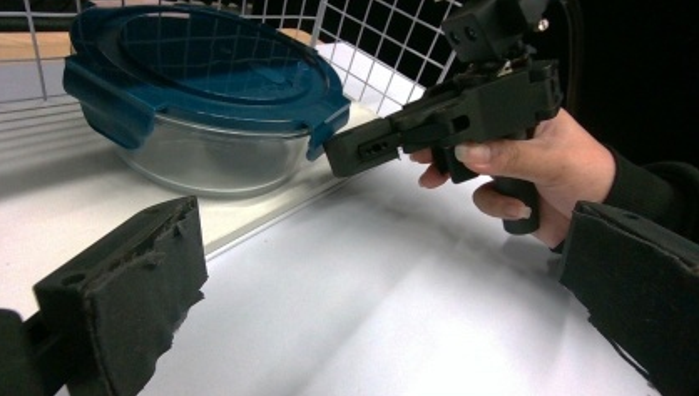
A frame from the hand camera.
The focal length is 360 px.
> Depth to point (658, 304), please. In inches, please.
The camera is 2.7 in from point (658, 304).
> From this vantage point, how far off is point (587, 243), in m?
0.082 m from the camera.
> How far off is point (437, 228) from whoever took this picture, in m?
Its depth is about 0.298 m.
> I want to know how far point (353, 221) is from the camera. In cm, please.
26.9 cm or so.
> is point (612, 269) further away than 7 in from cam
No.
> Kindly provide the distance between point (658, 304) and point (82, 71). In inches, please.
My estimate is 8.6 in.
